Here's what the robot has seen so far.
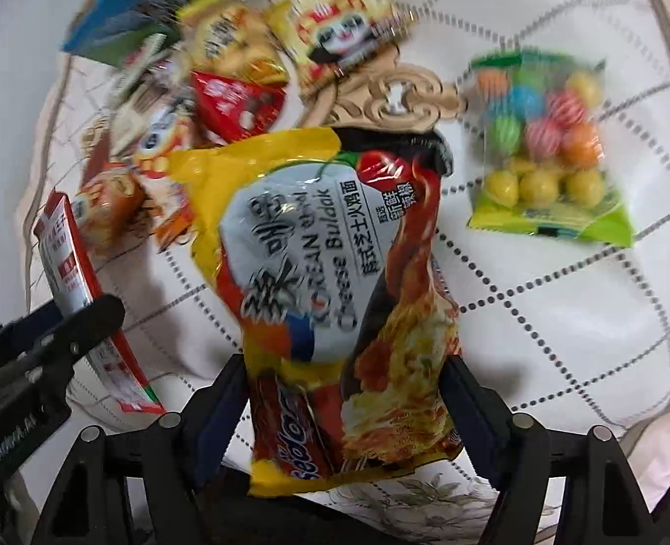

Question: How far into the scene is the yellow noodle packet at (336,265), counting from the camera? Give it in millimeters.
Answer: 86

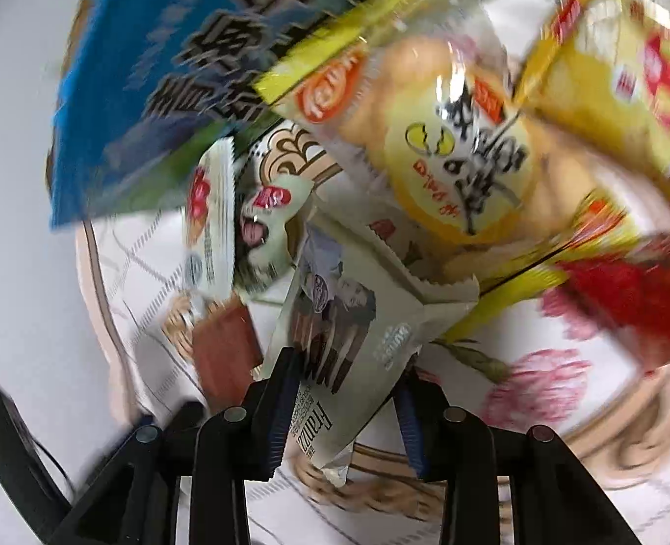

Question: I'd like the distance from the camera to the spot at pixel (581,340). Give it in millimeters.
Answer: 88

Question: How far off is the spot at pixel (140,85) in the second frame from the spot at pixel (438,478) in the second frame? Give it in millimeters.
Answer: 165

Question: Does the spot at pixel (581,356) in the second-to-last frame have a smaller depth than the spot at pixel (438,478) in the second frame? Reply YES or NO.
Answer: NO

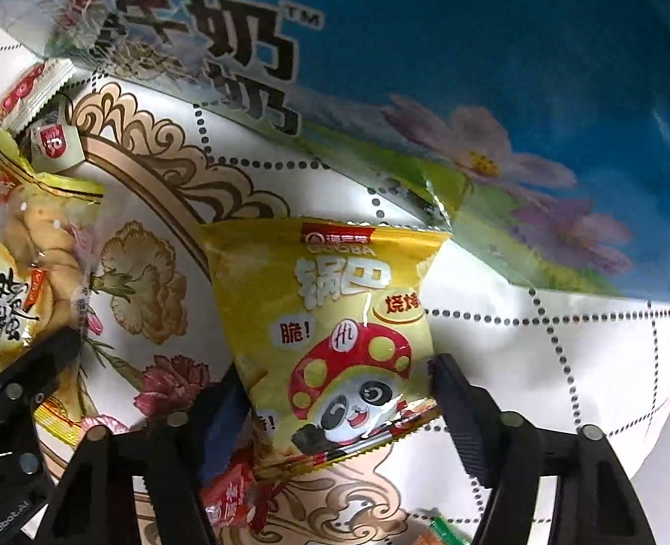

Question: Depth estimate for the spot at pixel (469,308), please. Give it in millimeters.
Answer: 106

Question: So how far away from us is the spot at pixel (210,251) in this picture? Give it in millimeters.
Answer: 83

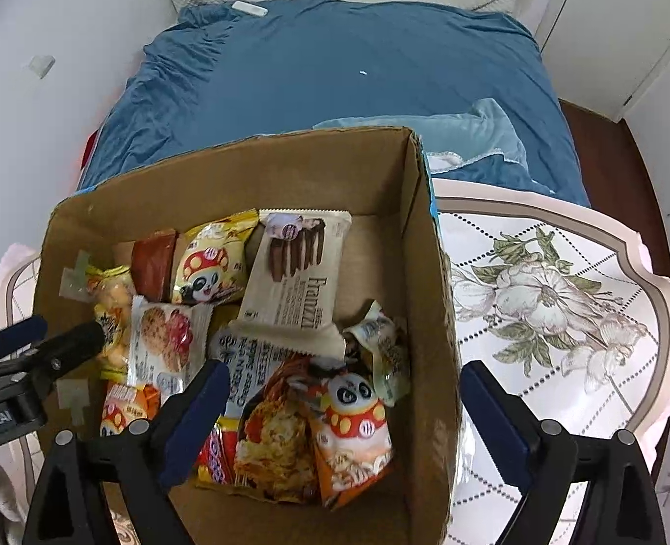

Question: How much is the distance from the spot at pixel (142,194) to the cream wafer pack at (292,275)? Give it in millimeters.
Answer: 139

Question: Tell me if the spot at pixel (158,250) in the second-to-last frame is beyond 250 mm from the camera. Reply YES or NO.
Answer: NO

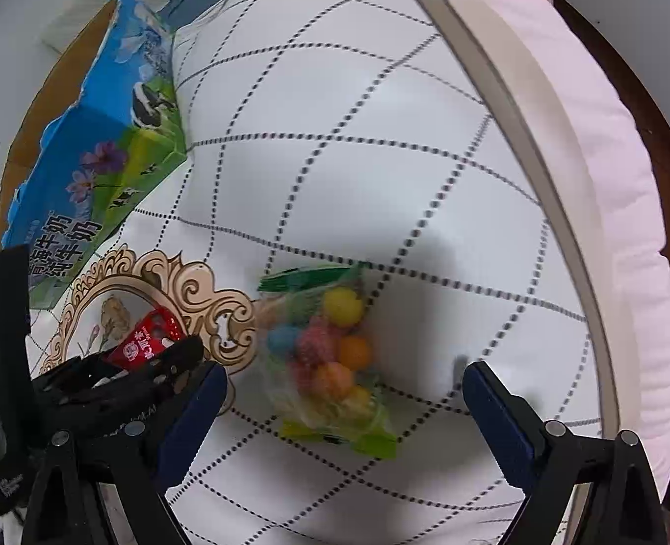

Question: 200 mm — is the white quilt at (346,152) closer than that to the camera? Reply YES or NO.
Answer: YES

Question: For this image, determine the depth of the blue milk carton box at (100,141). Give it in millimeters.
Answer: 141

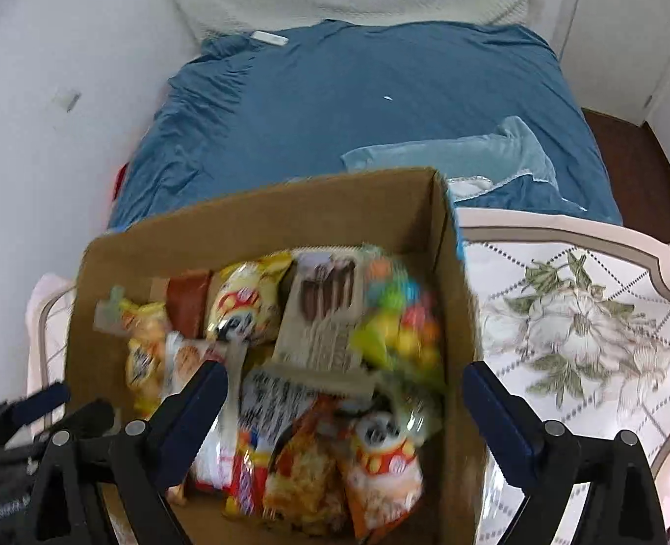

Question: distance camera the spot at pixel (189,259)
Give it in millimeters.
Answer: 261

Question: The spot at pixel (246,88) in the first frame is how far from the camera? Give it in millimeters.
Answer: 163

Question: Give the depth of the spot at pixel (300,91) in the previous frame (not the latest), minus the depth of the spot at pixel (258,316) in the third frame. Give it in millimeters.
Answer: 40

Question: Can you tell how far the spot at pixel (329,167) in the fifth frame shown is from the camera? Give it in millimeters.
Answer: 123

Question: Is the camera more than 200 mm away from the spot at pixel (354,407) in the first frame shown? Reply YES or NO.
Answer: NO

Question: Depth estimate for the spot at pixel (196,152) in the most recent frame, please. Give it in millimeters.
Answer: 810

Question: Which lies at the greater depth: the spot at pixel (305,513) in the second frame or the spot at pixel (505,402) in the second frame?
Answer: spot at pixel (305,513) in the second frame

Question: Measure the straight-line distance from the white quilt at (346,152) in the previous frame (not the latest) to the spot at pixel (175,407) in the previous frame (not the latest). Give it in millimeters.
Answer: 115

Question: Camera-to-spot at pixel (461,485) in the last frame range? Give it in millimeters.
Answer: 123

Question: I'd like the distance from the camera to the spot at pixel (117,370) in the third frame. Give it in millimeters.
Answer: 107

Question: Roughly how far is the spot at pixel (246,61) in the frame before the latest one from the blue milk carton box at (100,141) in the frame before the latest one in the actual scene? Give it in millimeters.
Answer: 110

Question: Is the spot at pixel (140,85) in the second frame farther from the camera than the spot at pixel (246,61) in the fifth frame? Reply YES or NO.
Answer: NO

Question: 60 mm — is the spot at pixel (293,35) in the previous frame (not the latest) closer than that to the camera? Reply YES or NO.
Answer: NO

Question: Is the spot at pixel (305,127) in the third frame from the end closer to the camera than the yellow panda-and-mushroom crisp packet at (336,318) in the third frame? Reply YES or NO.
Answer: NO

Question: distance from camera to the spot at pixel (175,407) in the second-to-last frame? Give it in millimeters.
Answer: 76

